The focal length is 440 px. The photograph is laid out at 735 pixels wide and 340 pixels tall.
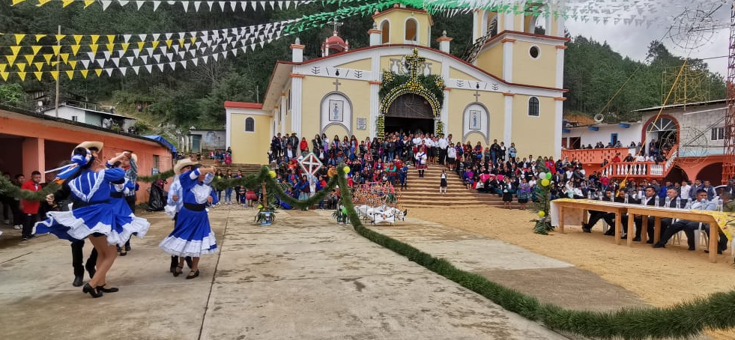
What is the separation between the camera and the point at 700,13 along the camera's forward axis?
5.44 metres

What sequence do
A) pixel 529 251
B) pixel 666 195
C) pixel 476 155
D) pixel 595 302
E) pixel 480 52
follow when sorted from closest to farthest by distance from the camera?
pixel 595 302
pixel 529 251
pixel 666 195
pixel 476 155
pixel 480 52

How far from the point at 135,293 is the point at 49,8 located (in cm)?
5300

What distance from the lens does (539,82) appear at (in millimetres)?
27240

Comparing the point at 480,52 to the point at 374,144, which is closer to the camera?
the point at 374,144

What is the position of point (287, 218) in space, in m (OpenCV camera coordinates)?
(-2.55, 1.55, 13.81)

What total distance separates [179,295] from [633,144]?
3353cm

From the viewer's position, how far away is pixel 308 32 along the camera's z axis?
4863 cm

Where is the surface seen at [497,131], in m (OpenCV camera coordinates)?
(7.72, -2.27, 26.06)

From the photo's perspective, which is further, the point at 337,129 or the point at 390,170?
the point at 337,129

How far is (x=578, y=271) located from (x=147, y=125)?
1735 inches

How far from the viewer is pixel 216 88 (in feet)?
146

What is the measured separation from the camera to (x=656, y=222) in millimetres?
9198

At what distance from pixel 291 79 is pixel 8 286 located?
18659mm

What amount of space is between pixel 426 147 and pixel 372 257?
16.0 meters

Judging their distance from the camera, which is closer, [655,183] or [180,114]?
[655,183]

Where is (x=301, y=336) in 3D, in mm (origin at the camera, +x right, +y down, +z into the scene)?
(-556, 1410, 3612)

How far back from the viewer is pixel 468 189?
2051 cm

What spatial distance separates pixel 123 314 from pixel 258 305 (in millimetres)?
1268

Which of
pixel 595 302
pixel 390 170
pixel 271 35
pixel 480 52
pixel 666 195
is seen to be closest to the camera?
pixel 595 302

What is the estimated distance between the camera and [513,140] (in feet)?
86.8

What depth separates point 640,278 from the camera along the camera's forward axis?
606 cm

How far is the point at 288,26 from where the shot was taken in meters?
12.0
